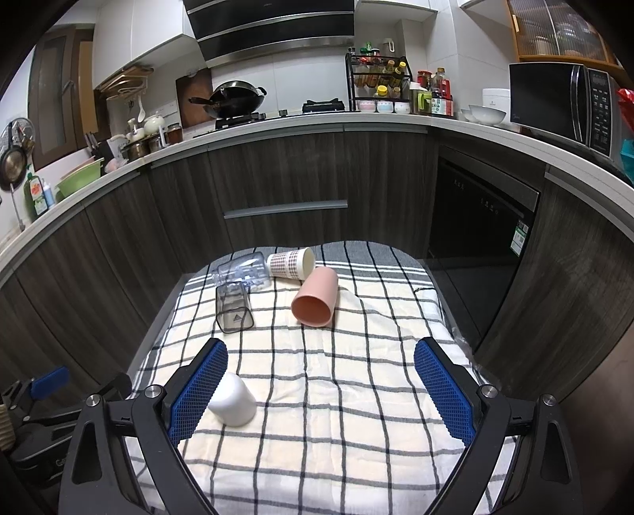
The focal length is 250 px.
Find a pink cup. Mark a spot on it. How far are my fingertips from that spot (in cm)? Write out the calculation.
Where the fingertips would meet: at (322, 338), depth ≈ 12.9 cm
Pink cup: at (316, 310), depth ≈ 44.7 cm
Ahead = object depth - fingertip depth = 44.7 - 12.9 = 31.8 cm
Right of the fingertips ≈ -1.0 cm
Down from the fingertips ≈ 3.5 cm
Total distance = √(ahead² + right² + down²) = √(31.8² + (-1.0)² + 3.5²) = 32.0 cm
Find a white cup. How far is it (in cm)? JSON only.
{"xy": [296, 265], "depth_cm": 50.2}
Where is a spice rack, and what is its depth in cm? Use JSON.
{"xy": [353, 86], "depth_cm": 103.9}
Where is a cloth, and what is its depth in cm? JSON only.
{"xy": [346, 432], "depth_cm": 27.3}
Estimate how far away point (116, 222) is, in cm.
76.1
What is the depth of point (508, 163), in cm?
43.4
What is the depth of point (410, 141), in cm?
86.5
